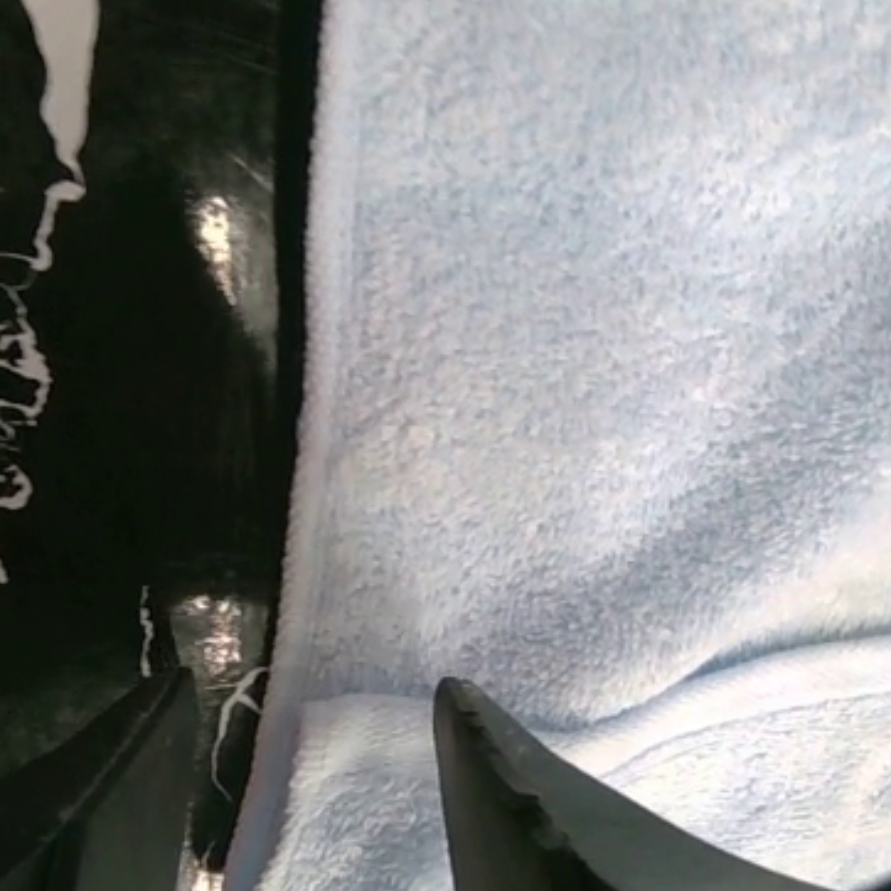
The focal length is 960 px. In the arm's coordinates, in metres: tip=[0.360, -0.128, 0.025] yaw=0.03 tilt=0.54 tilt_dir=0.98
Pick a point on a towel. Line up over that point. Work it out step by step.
Towel: at (707, 407)
Spot straight below the gripper: (302, 681)
Gap right in the picture: about 0.068 m
Gap up in the picture: about 0.041 m
Picture right, in the arm's axes = (cos(yaw), sin(yaw)) = (cos(0.03), sin(0.03)) = (1.000, 0.030)
Picture up, in the arm's axes = (-sin(yaw), cos(yaw)) = (-0.030, 1.000)
Move = gap right * picture right + gap up * picture up = 0.068 * (1.000, 0.030) + 0.041 * (-0.030, 1.000) = (0.067, 0.043) m
Goal = tip + move = (0.360, -0.128) + (0.067, 0.043) = (0.427, -0.085) m
Distance to move = sqrt(0.067^2 + 0.043^2) = 0.080 m
Already lined up (within 0.02 m)? 0.080 >= 0.02, so no
